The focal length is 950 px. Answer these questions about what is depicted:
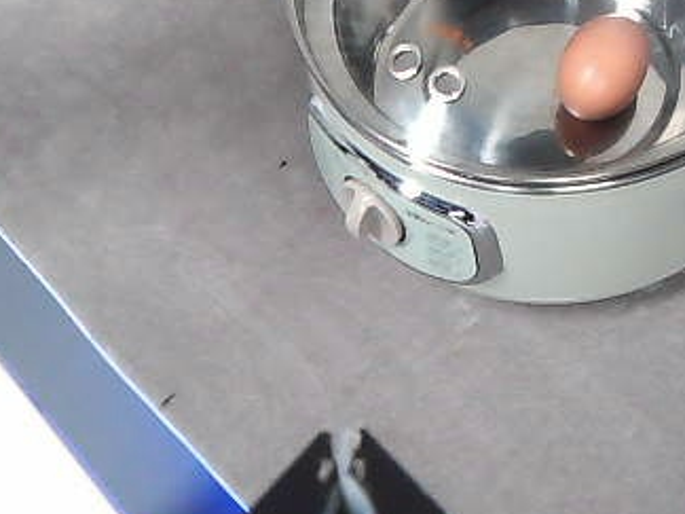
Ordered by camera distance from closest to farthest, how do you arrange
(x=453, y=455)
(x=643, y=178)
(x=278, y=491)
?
(x=278, y=491), (x=643, y=178), (x=453, y=455)

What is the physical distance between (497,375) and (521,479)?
0.055m

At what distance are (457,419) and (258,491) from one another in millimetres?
110

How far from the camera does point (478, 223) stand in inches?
16.45

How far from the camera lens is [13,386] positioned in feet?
1.772

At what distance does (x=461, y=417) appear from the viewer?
494 millimetres

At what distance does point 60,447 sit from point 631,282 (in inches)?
12.35

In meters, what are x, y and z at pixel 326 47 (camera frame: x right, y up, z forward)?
(-0.008, 0.100, 0.454)

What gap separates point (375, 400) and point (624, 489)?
0.435ft

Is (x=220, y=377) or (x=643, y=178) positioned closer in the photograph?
(x=643, y=178)

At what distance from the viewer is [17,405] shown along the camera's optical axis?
0.535 m

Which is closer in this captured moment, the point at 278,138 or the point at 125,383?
the point at 125,383

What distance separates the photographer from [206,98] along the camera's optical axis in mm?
614

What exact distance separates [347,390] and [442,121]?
0.520 feet

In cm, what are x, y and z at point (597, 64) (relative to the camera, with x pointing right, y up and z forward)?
(12.5, 9.4, 46.9)

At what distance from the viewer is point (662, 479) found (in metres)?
0.463

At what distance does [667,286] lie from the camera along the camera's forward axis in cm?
50.5

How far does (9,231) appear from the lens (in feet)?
1.942

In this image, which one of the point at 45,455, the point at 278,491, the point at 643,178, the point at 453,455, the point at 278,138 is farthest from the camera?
the point at 278,138

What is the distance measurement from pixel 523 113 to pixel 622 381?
15.7 cm

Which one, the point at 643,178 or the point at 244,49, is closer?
the point at 643,178

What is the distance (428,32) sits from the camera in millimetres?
547

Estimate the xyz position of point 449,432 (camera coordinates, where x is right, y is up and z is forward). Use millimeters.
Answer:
(55, -91, 492)
